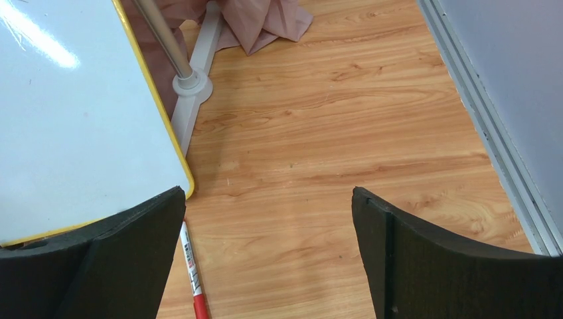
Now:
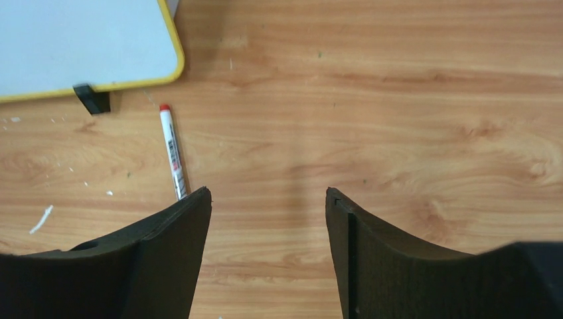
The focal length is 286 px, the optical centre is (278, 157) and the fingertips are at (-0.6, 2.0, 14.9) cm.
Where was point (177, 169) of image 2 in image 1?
[191, 267]
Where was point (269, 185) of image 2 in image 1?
[265, 271]
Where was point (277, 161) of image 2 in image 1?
[269, 250]
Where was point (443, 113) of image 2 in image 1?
[391, 194]
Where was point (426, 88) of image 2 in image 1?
[374, 177]
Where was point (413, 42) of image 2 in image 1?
[357, 147]
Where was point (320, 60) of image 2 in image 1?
[292, 169]
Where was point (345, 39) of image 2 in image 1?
[308, 152]
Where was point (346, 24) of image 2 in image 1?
[307, 142]
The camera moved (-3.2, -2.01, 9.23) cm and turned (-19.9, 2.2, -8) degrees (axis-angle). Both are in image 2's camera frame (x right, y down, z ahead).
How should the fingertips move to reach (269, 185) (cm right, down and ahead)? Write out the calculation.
Same point in image 1: (265, 271)
Lens distortion: small
Corrected for the turn = (265, 271) rotated by (19.9, -2.2, 8) degrees = (247, 163)
Parallax in x = 247 - 269 = -22 px
Pixels from centre = 247 - 278 = -31 px
Depth = (focal length * move right - pixels from centre * move ahead) / parallax = (286 * (-3.2) - (-31) * 9.23) / (-22) = (-915.2 - (-286.13)) / (-22) = -629.07 / (-22) = 28.6 cm
Right of the camera = (x - centre x) * depth / focal length = (269 - 278) * 28.6 / 286 = -0.9 cm
Down from the camera = (y - centre y) * depth / focal length = (185 - 157) * 28.6 / 286 = 2.8 cm
From the fingertips = (right, down, depth) - fingertips = (-0.9, 2.8, 28.6) - (-0.6, 2.0, 14.9) = (-0.3, 0.8, 13.7) cm
Between the fingers? no
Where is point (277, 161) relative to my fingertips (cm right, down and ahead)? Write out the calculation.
Same point in image 1: (269, 250)
Lens distortion: small
Corrected for the turn = (269, 250) rotated by (19.9, -2.2, 8) degrees = (253, 145)
Parallax in x = 253 - 277 = -24 px
Pixels from centre = 253 - 278 = -25 px
Depth = (focal length * move right - pixels from centre * move ahead) / parallax = (286 * (-3.2) - (-25) * 9.23) / (-24) = (-915.2 - (-230.75)) / (-24) = -684.45 / (-24) = 28.5 cm
Right of the camera = (x - centre x) * depth / focal length = (277 - 278) * 28.5 / 286 = -0.1 cm
Down from the camera = (y - centre y) * depth / focal length = (161 - 157) * 28.5 / 286 = 0.4 cm
From the fingertips = (right, down, depth) - fingertips = (-0.1, 0.4, 28.5) - (-0.6, 2.0, 14.9) = (0.5, -1.6, 13.6) cm
Between the fingers? no
